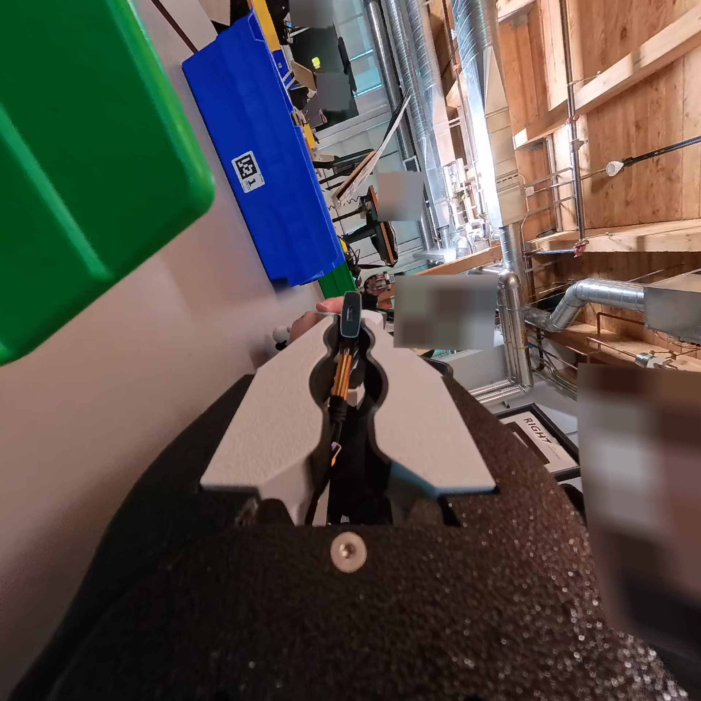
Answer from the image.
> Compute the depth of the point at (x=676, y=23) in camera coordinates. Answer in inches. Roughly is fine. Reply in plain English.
Approximately 69 in.
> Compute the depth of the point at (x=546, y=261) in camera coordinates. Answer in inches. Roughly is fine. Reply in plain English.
Approximately 152 in.
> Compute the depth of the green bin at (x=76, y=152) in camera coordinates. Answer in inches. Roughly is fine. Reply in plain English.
Approximately 2 in.
